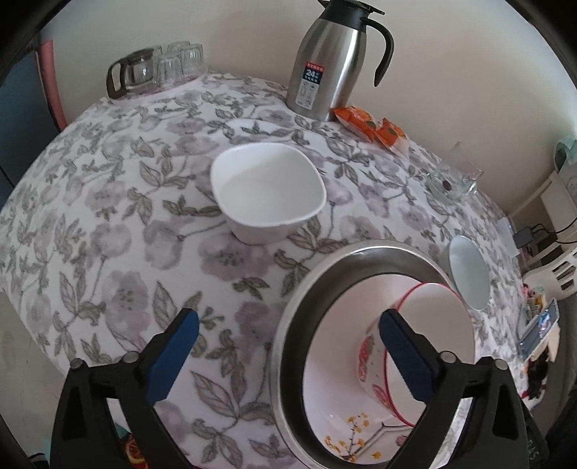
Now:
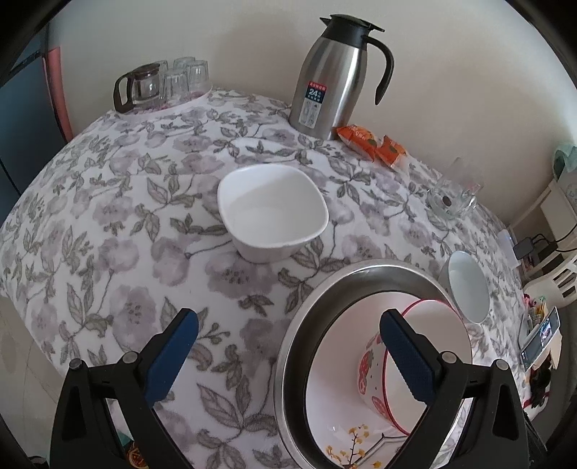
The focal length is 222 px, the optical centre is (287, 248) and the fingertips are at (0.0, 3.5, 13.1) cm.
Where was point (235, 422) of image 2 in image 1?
[230, 411]
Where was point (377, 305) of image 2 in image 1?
[376, 287]
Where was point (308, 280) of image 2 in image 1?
[304, 261]
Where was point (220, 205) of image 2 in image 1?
[213, 185]
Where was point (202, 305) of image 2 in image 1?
[195, 288]
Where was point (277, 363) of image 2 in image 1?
[272, 351]
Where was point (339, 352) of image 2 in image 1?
[337, 338]
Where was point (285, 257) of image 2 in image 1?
[281, 238]
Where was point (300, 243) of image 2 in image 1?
[296, 222]
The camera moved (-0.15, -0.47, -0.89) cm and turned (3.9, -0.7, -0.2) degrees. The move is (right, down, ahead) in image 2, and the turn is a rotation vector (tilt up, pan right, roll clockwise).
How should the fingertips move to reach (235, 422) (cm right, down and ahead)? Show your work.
In image 1: (230, 411)
Lens distortion: too large to triangulate
Depth ≈ 15.9 cm
Right of the camera ≈ -5.0 cm
Down from the camera ≈ 16.6 cm
Offset = (right, down, depth) - fingertips = (-5.0, 16.6, 15.9) - (0.0, 3.5, 13.1) = (-5.0, 13.1, 2.8) cm
Is that point where the fingertips would close? no
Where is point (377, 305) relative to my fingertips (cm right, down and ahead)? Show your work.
In image 1: (376, 287)
Lens distortion: small
Corrected for the turn = (376, 287) rotated by (-3.9, 0.7, 0.2) degrees = (380, 303)
Shift in x = 380 - 377 = 3 px, too small to triangulate
Depth ≈ 18.4 cm
Right of the camera ≈ 8.1 cm
Down from the camera ≈ 5.1 cm
Offset = (right, down, depth) - fingertips = (8.1, 5.1, 18.4) - (0.0, 3.5, 13.1) = (8.1, 1.6, 5.3) cm
Is that point where the fingertips would close? no
